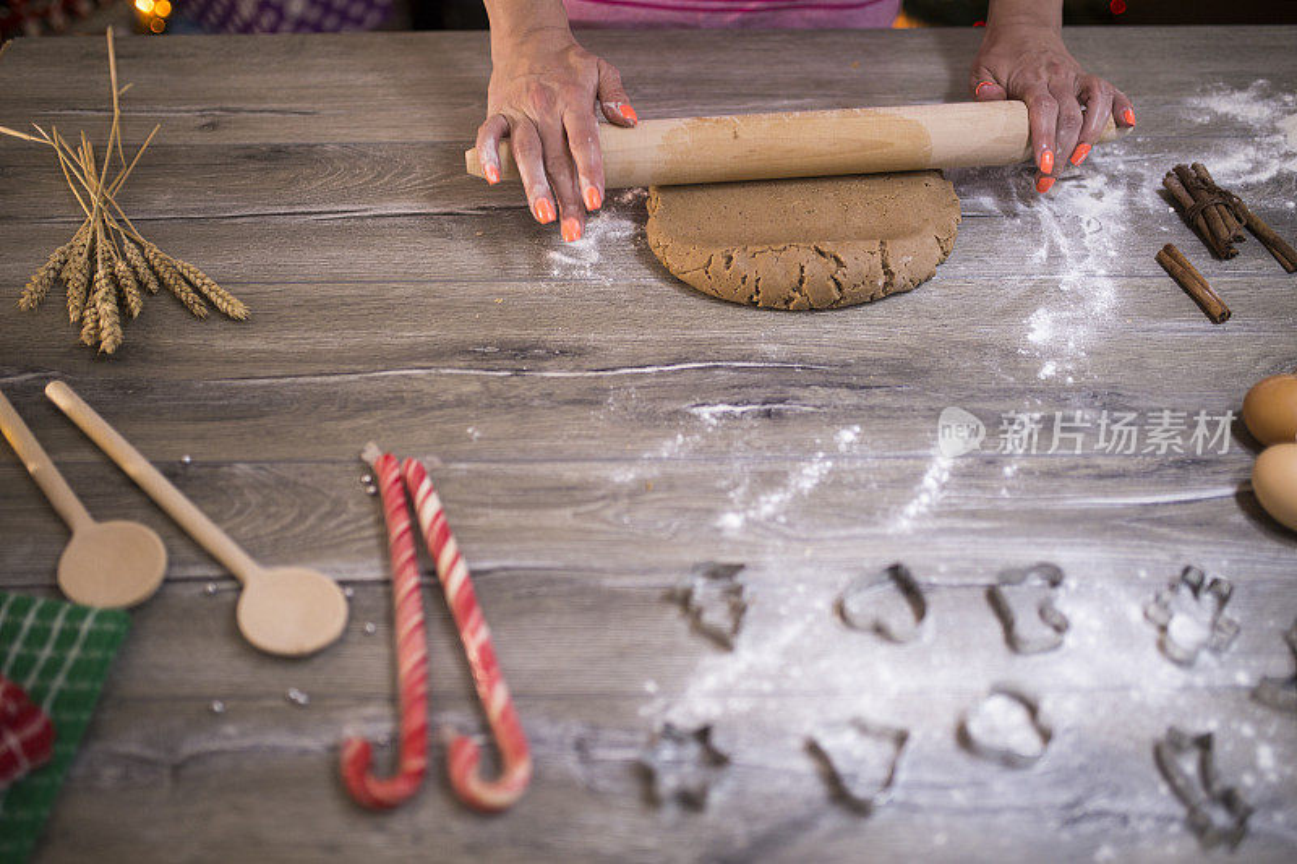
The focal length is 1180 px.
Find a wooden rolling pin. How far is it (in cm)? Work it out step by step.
Location: (809, 141)
Endpoints: (469, 166), (1121, 132)
Apparent size = √((1121 − 469)² + (166 − 132)²) = 653 px
Real size ≈ 42.9 cm
Distance from the camera = focal length × real size ÷ apparent size = 1180 × 42.9 ÷ 653 = 77.5 cm
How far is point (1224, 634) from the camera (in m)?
0.60
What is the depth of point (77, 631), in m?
0.58
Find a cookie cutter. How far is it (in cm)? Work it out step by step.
Location: (1202, 788)
Endpoints: (1168, 728), (1236, 848)
Apparent size = √((1236 − 1168)² + (848 − 728)²) = 138 px
Real size ≈ 6.4 cm
Distance from the camera = focal length × real size ÷ apparent size = 1180 × 6.4 ÷ 138 = 54.7 cm
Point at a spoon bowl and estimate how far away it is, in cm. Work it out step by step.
Location: (291, 610)
Endpoints: (239, 608), (346, 613)
Apparent size = √((346 − 239)² + (613 − 608)²) = 107 px
Real size ≈ 5.4 cm
Distance from the camera = focal length × real size ÷ apparent size = 1180 × 5.4 ÷ 107 = 59.6 cm
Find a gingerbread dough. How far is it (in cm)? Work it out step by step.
Location: (804, 237)
Endpoints: (649, 243), (957, 227)
Apparent size = √((957 − 649)² + (243 − 227)²) = 308 px
Real size ≈ 19.9 cm
Distance from the camera = focal length × real size ÷ apparent size = 1180 × 19.9 ÷ 308 = 76.2 cm
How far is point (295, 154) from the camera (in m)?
0.86
